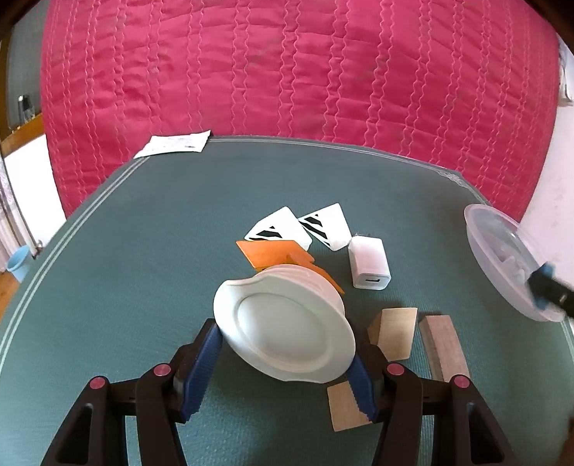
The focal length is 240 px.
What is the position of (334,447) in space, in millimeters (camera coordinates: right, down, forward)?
(26, 108, 83)

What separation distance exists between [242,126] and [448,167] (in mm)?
545

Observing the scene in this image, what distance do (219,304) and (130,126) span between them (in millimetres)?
552

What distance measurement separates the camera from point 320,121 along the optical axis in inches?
18.96

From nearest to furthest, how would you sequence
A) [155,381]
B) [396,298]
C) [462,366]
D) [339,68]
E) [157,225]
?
[155,381], [462,366], [396,298], [157,225], [339,68]

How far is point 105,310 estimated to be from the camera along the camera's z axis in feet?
0.433

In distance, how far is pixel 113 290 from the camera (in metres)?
0.148

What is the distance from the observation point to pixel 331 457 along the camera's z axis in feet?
0.257

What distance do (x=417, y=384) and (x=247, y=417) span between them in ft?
0.285

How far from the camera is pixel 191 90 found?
41.3 centimetres

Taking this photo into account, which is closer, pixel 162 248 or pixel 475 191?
pixel 162 248

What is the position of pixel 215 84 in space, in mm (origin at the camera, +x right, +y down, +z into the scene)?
(-145, -317, 415)

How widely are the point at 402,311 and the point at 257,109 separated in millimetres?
468

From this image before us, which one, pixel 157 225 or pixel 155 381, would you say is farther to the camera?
pixel 157 225

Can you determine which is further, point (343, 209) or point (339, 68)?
point (339, 68)

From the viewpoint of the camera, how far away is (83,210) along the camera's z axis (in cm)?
23.3

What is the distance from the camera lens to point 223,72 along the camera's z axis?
40.3 centimetres

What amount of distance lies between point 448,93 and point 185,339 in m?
0.698

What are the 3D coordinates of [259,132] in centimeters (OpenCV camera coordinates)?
(-5.7, -22.1, 48.4)

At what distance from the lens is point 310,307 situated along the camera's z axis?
0.270 feet

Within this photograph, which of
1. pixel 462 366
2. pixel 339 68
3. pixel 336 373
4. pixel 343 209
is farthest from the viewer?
pixel 339 68

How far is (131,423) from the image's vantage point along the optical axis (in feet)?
0.253

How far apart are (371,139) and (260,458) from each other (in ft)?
1.906
